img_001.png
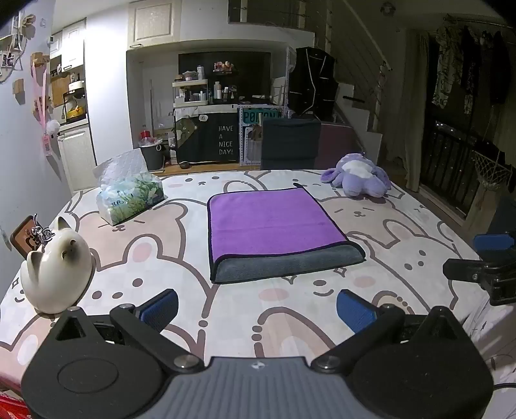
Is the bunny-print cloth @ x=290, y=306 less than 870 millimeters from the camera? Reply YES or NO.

YES.

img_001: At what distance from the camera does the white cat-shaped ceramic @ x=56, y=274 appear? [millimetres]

290 millimeters.

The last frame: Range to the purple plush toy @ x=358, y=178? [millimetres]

665 millimeters.

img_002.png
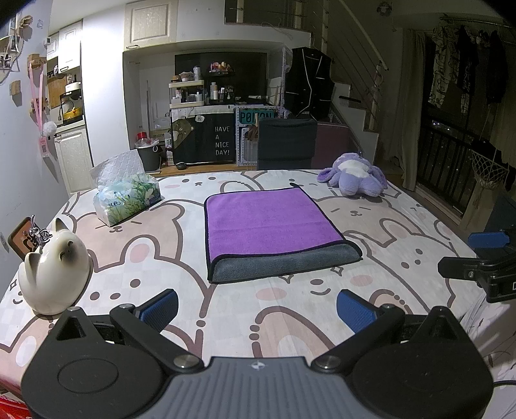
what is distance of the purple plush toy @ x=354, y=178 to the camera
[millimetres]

670 millimeters.

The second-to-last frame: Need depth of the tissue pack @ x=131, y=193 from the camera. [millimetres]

531 millimeters.

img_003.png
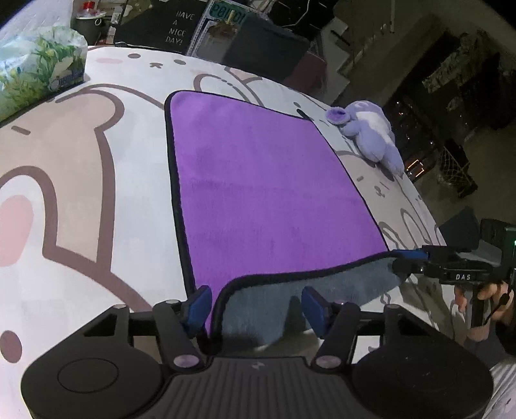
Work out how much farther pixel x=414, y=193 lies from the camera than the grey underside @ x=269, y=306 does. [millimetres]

412 millimeters.

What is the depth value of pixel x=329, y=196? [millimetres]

309 millimeters.

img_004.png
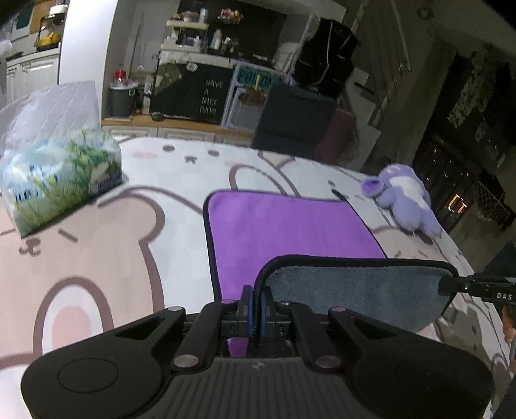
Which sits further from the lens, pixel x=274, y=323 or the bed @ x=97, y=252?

The bed @ x=97, y=252.

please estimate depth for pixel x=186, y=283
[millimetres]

234 millimeters.

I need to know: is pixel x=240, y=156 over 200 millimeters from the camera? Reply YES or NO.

YES.

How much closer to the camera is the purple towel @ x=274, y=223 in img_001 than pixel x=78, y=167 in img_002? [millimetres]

1336 millimeters.

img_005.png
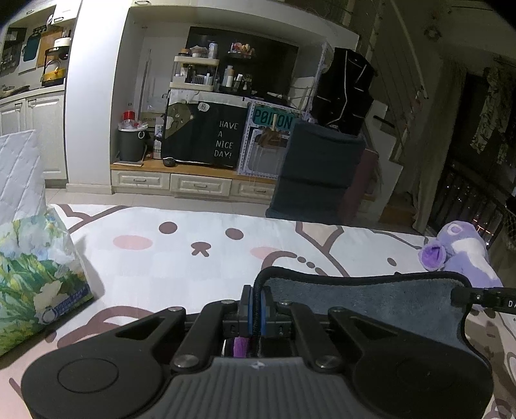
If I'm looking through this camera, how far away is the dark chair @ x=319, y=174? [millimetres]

1026 millimeters.

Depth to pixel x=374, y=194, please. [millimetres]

2180 millimeters.

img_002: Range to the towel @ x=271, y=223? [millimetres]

550 millimeters.

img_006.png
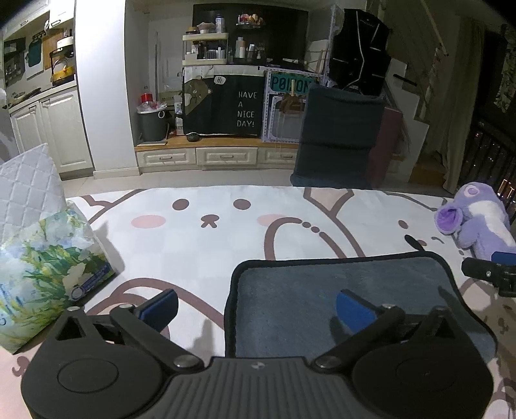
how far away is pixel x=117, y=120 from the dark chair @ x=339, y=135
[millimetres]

1571 millimeters.

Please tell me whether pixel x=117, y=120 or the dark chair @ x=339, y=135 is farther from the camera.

Pixel x=117, y=120.

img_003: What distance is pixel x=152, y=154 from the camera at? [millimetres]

208 millimeters.

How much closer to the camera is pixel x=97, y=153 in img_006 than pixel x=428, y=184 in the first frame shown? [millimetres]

925 millimeters.

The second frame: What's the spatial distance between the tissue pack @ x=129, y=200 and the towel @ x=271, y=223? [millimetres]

353 millimeters.

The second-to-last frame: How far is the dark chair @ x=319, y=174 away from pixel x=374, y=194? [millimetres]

1465 millimeters.

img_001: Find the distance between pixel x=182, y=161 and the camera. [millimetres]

2216 millimeters.

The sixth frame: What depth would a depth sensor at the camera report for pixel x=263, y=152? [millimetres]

1812 millimeters.

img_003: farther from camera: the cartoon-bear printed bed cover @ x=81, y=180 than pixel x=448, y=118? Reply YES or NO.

NO.

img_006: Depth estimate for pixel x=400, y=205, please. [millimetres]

380 millimeters.

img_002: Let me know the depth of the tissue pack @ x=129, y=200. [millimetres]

532 millimeters.

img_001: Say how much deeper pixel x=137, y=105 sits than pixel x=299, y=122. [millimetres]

564 millimeters.

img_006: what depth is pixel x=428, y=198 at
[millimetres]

417 millimeters.

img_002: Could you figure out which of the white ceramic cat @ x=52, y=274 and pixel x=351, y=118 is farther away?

Pixel x=351, y=118.

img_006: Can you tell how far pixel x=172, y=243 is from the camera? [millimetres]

276 millimeters.

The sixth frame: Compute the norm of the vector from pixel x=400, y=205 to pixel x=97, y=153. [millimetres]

2100 millimeters.

